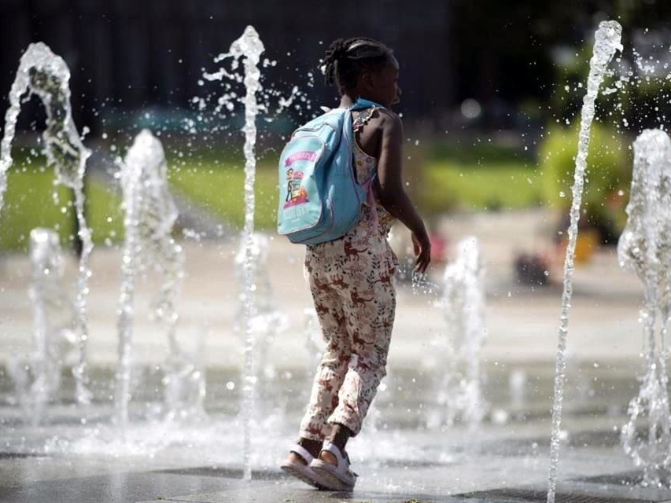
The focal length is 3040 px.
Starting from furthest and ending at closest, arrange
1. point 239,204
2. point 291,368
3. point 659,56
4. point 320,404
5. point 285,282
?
point 239,204
point 285,282
point 291,368
point 659,56
point 320,404

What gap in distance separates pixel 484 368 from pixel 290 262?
70.7 feet

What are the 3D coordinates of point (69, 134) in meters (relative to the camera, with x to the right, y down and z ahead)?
(-1.33, -0.59, 15.19)

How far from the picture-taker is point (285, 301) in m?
36.6

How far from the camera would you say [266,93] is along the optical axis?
1529cm

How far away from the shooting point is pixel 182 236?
47479 mm

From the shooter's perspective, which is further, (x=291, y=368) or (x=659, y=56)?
(x=291, y=368)

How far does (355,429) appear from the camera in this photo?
9640 mm

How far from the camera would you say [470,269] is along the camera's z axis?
1929 centimetres

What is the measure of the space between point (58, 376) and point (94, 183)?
48.1 m

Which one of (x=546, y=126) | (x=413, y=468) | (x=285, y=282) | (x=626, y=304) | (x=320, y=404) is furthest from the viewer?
(x=546, y=126)

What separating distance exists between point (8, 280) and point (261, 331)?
17.1 meters

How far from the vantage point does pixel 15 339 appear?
2403 centimetres

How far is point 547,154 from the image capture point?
1792 inches

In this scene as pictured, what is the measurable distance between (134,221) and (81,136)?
1596mm

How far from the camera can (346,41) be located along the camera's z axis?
1008cm

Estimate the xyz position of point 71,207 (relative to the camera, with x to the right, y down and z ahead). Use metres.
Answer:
(-4.23, -0.70, 48.83)

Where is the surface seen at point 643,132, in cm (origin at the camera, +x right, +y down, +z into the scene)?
(140, -54, 1374)

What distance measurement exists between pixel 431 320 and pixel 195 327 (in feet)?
13.0

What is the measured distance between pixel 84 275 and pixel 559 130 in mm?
32806

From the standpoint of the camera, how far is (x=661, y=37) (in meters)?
52.7

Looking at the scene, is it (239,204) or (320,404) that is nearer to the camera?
(320,404)

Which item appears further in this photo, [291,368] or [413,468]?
[291,368]
